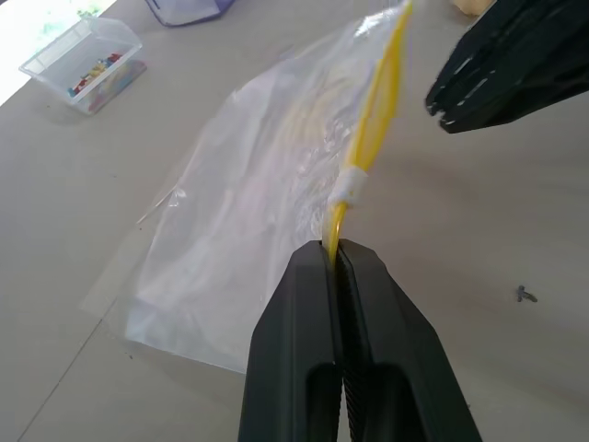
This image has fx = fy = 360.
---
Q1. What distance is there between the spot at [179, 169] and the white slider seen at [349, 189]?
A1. About 201 mm.

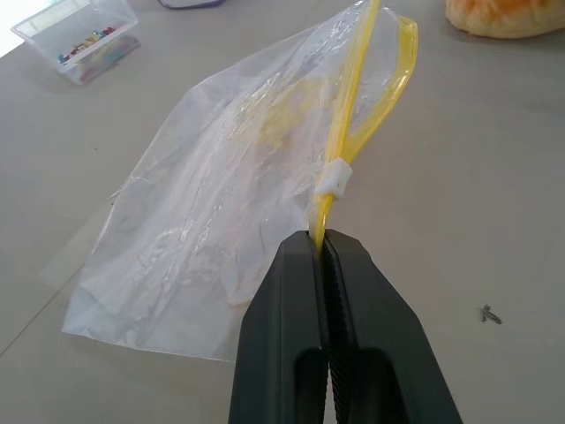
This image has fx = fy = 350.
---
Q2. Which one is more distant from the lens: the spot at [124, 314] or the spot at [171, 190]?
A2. The spot at [171, 190].

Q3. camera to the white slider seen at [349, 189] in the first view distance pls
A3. About 99 mm.

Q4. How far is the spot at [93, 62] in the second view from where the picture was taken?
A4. About 364 mm.

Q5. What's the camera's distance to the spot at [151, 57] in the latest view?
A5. About 362 mm.

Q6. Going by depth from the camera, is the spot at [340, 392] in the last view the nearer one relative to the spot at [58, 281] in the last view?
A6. Yes.

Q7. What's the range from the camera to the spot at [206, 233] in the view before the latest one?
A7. About 223 mm.

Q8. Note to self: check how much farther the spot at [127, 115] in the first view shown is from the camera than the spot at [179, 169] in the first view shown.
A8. About 81 mm.

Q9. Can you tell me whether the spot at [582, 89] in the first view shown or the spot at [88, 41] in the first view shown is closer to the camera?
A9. The spot at [582, 89] in the first view shown.

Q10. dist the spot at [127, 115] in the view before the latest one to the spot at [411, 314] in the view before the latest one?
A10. About 361 mm.

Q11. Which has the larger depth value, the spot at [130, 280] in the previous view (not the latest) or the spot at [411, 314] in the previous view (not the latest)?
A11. The spot at [130, 280] in the previous view (not the latest).

